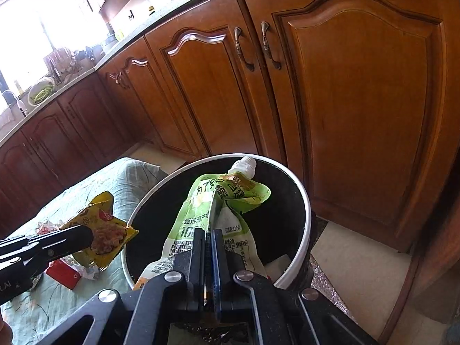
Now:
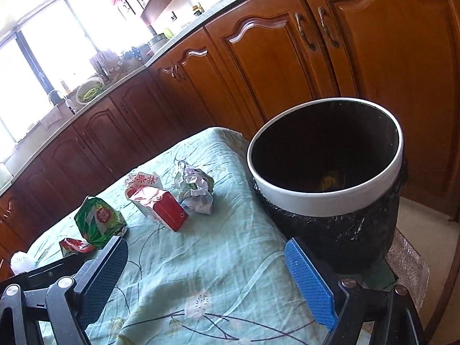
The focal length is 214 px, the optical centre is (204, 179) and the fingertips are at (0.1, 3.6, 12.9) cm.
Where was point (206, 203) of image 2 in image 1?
[90, 273]
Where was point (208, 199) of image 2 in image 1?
[90, 269]
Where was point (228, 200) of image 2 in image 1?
[109, 271]
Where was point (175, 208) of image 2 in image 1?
[67, 271]
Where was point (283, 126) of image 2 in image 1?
[178, 184]
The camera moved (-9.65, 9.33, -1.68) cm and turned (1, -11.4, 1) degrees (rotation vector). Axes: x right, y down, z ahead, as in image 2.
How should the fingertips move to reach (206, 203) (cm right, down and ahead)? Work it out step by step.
Same point in image 1: (90, 273)
Lens distortion: too large to triangulate
Estimated depth ~ 25.6 cm
Right of the camera = (x - centre x) * depth / focal length = (206 - 204) * 25.6 / 214 = 0.2 cm
Down from the camera = (y - centre y) * depth / focal length = (203 - 179) * 25.6 / 214 = 2.9 cm
Offset = (right, down, depth) - fingertips = (0.2, 2.9, 25.6) - (0.1, 3.6, 12.9) = (0.1, -0.7, 12.7) cm
Would the fingertips close on that exact spot? no
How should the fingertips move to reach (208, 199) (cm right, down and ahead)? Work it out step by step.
Same point in image 1: (90, 269)
Lens distortion: too large to triangulate
Estimated depth ~ 25.7 cm
Right of the camera = (x - centre x) * depth / focal length = (208 - 204) * 25.7 / 214 = 0.5 cm
Down from the camera = (y - centre y) * depth / focal length = (199 - 179) * 25.7 / 214 = 2.4 cm
Offset = (right, down, depth) - fingertips = (0.5, 2.4, 25.7) - (0.1, 3.6, 12.9) = (0.4, -1.2, 12.8) cm
Would the fingertips close on that exact spot? no
